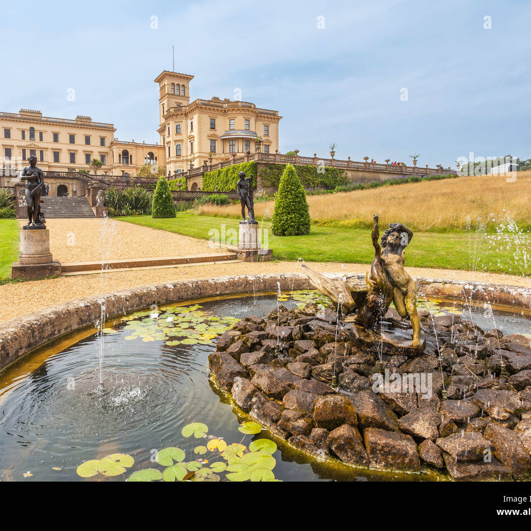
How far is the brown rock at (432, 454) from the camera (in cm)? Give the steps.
Edges: (420, 443), (443, 467)
True size ≈ 20.1 cm
Size in pixels = √((443 - 420)² + (467 - 443)²) = 33 px
Focal length ≈ 380 px
Depth = focal length × true size / size in pixels = 380 × 20.1 / 33 = 231.5 cm
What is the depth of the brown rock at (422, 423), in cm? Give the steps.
Edges: (398, 422), (441, 422)
True size ≈ 28.4 cm
Size in pixels = 441 - 398 = 43 px
Depth = focal length × true size / size in pixels = 380 × 28.4 / 43 = 251.0 cm
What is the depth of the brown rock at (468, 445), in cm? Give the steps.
Edges: (438, 446), (494, 446)
True size ≈ 33.6 cm
Size in pixels = 494 - 438 = 56 px
Depth = focal length × true size / size in pixels = 380 × 33.6 / 56 = 228.0 cm
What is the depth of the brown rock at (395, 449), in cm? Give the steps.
Edges: (366, 449), (417, 449)
True size ≈ 30.9 cm
Size in pixels = 417 - 366 = 51 px
Depth = focal length × true size / size in pixels = 380 × 30.9 / 51 = 230.2 cm
